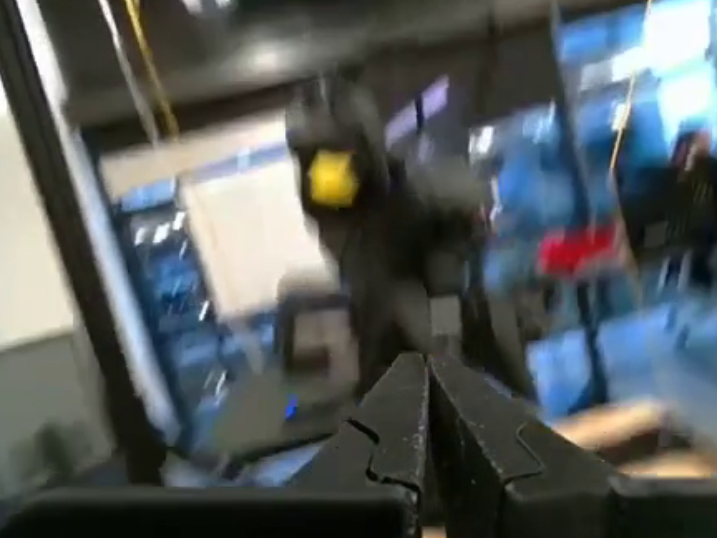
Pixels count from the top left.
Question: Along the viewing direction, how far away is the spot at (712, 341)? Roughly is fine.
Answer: about 325 cm

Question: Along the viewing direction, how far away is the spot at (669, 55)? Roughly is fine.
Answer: about 367 cm

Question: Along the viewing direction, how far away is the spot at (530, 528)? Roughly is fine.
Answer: about 5 cm

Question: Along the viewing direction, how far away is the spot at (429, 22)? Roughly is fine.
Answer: about 360 cm

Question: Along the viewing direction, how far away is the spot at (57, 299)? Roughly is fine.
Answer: about 305 cm

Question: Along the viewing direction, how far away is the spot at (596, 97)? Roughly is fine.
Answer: about 370 cm

